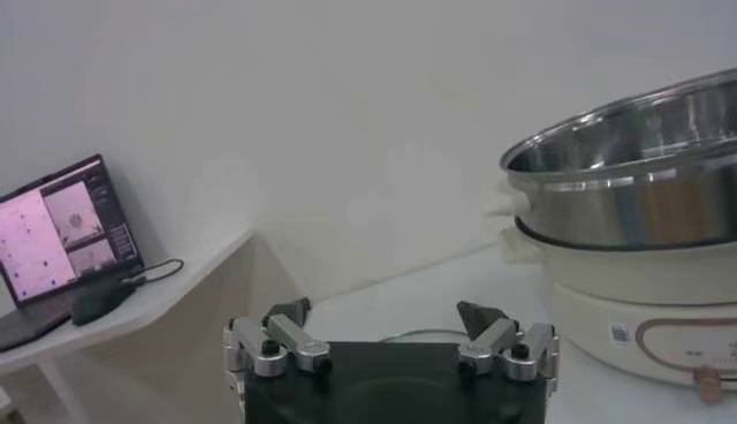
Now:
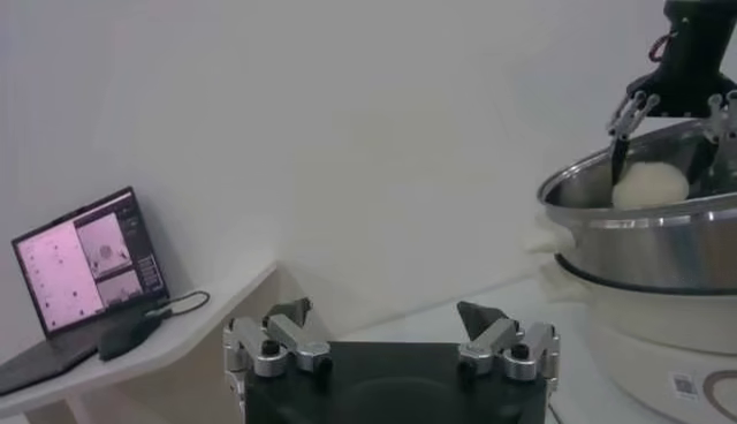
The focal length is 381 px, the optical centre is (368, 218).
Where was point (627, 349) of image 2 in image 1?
[574, 305]
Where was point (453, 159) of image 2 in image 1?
[425, 129]
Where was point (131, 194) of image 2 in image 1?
[100, 161]
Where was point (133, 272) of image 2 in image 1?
[105, 241]
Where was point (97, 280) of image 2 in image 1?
[68, 249]
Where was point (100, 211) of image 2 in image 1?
[68, 179]
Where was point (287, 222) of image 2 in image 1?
[261, 191]
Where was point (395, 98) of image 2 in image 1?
[369, 66]
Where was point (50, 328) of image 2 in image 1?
[20, 298]
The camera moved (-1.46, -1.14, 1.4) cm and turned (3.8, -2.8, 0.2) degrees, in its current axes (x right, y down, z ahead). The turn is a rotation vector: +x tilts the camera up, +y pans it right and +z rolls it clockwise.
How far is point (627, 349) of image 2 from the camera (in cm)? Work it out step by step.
In image 1: (574, 305)
Lens distortion: small
Corrected for the turn = (574, 305) rotated by (-3.8, 2.8, -0.2) degrees = (603, 334)
Shift in x = 603 - 627 = -24 px
Pixels from centre = 603 - 368 = 235 px
Depth = (focal length * move right - pixels from centre * move ahead) / shift = (381 * (-1.46) - 235 * 1.4) / (-24) = (-556.26 - 329) / (-24) = -885.26 / (-24) = 36.9 cm
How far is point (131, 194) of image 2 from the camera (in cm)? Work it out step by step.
In image 1: (100, 161)
Lens distortion: small
Corrected for the turn = (100, 161) rotated by (-3.8, 2.8, -0.2) degrees = (129, 189)
Shift in y = 189 - 194 = -5 px, too small to triangulate
Depth ~ 84.0 cm
